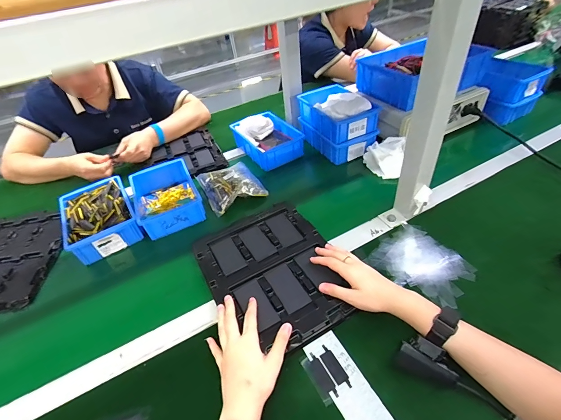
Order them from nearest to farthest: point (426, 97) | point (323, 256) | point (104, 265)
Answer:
point (426, 97) < point (323, 256) < point (104, 265)

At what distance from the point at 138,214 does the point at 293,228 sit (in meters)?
0.326

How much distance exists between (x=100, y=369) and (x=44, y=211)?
49.9cm

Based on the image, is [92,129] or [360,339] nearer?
[360,339]

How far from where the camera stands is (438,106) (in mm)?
432

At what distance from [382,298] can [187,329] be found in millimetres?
310

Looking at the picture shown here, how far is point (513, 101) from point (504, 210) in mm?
554

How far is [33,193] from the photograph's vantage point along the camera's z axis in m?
0.832

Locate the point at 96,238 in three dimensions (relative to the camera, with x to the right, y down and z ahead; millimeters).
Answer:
(-369, 57, 597)

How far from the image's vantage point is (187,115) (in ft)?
3.203

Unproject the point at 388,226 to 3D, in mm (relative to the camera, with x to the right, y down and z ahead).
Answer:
(224, 33, 617)

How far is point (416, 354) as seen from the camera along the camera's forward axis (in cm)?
38.7

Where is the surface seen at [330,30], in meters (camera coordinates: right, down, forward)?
(0.201, -0.718, 1.193)

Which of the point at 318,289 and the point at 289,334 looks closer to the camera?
the point at 289,334

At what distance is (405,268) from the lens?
0.539 metres

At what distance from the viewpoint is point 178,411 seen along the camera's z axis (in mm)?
516

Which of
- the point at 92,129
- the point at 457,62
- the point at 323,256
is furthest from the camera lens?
the point at 92,129

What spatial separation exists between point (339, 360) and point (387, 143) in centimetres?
59.1

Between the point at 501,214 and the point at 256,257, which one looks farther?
the point at 501,214

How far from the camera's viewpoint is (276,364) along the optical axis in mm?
387

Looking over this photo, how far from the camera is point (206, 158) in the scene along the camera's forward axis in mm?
869

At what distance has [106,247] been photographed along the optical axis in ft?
2.011

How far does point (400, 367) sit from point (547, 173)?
76.8 cm
